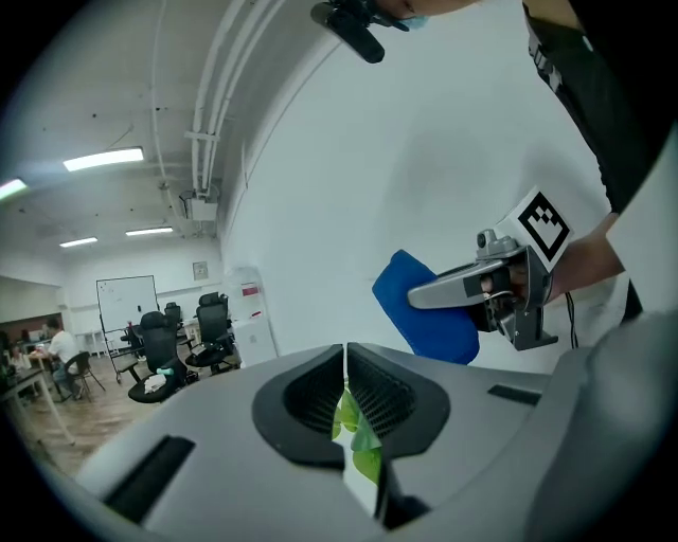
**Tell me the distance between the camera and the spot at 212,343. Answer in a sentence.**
The camera is 1596 millimetres from the spot at 212,343.

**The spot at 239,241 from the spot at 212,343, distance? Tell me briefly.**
1350 millimetres or so.

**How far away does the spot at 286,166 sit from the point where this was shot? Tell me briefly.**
Roughly 781 millimetres.

